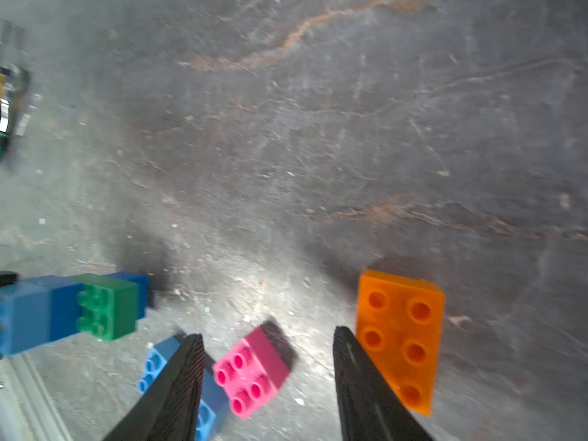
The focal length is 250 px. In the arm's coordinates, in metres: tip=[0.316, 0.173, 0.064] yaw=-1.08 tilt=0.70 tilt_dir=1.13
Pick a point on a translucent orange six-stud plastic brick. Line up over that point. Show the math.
Translucent orange six-stud plastic brick: pixel (401, 304)
Where the gripper would land: (307, 314)
Offset right in the image ~ 0.048 m
Offset up in the image ~ 0.016 m
Image right, in the arm's axes = (cos(yaw), sin(yaw)) = (cos(-1.08), sin(-1.08)) = (0.471, -0.882)
Image up, in the arm's axes = (-sin(yaw), cos(yaw)) = (0.882, 0.471)
Move = offset right * image right + offset up * image up = 0.048 * (0.471, -0.882) + 0.016 * (0.882, 0.471) = (0.037, -0.035) m
Target = tip + move = (0.316, 0.173) + (0.037, -0.035) = (0.353, 0.138) m
Distance to move = sqrt(0.037**2 + (-0.035)**2) = 0.051 m
Lined up to begin with (within 0.02 m)? 0.051 >= 0.02, so no
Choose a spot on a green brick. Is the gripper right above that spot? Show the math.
Green brick: pixel (107, 300)
Where the gripper would land: (307, 314)
Offset right in the image ~ -0.120 m
Offset up in the image ~ 0.003 m
Image right, in the arm's axes = (cos(yaw), sin(yaw)) = (cos(-1.08), sin(-1.08)) = (0.471, -0.882)
Image up, in the arm's axes = (-sin(yaw), cos(yaw)) = (0.882, 0.471)
Move = offset right * image right + offset up * image up = -0.120 * (0.471, -0.882) + 0.003 * (0.882, 0.471) = (-0.054, 0.107) m
Target = tip + move = (0.316, 0.173) + (-0.054, 0.107) = (0.262, 0.280) m
Distance to move = sqrt((-0.054)**2 + 0.107**2) = 0.120 m
Lined up (within 0.02 m)? 0.120 >= 0.02, so no
